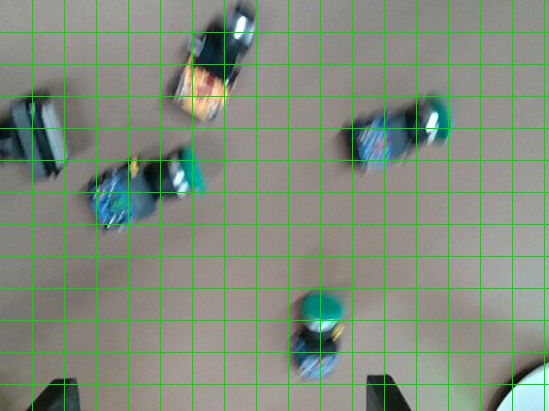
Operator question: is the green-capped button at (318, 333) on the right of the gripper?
Yes.

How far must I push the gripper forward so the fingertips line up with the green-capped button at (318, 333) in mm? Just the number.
266

